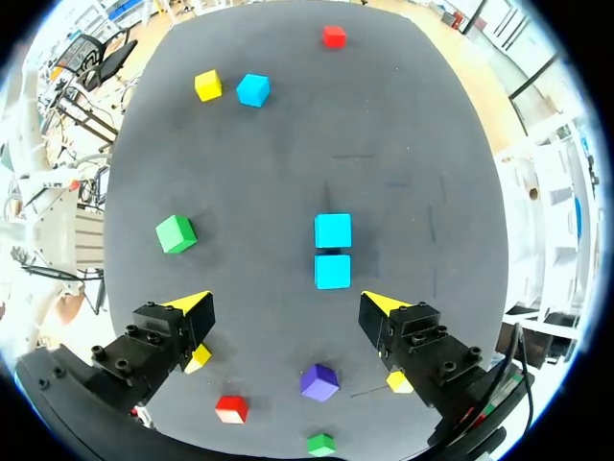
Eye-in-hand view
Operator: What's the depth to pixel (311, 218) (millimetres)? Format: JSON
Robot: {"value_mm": 209}
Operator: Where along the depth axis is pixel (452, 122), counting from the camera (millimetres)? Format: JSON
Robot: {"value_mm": 222}
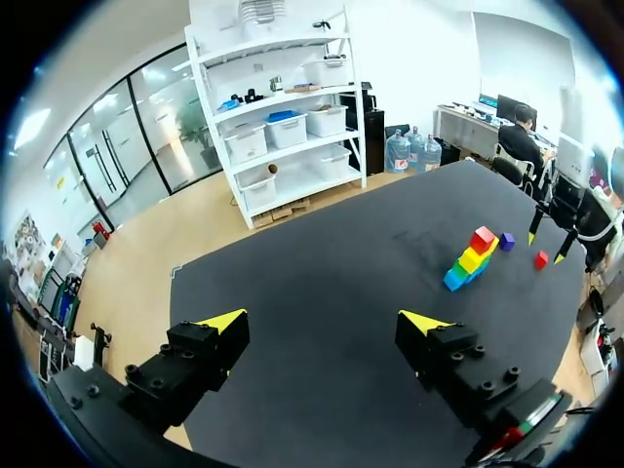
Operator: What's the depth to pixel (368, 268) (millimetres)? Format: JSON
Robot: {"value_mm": 376}
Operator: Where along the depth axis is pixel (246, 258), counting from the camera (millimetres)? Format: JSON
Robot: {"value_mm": 429}
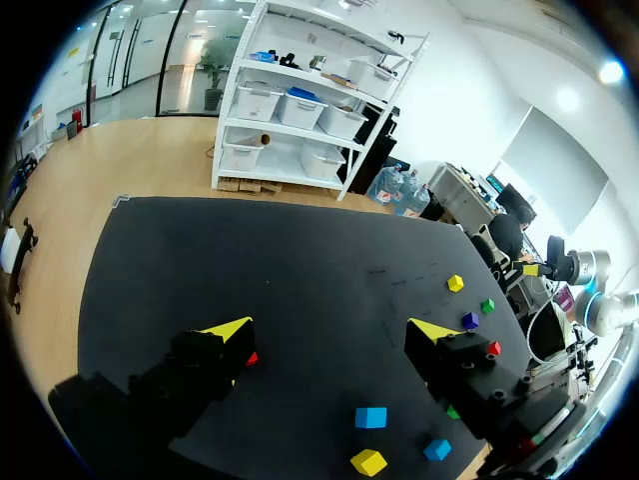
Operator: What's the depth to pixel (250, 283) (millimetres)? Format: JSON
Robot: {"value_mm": 291}
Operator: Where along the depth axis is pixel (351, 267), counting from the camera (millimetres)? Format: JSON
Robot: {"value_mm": 396}
